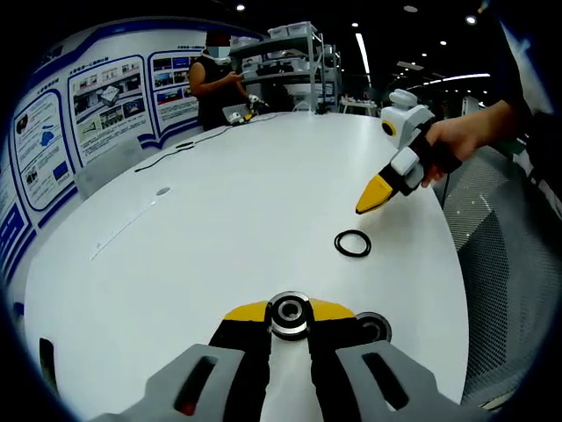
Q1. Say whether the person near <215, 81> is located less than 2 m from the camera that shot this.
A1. yes

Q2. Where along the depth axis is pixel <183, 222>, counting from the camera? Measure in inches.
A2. approximately 11 in

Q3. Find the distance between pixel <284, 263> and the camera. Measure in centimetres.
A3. approximately 21 cm

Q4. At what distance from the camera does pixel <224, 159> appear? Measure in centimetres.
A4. approximately 52 cm

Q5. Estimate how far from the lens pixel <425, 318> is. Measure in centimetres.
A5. approximately 13 cm

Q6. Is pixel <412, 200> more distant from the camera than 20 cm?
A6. yes

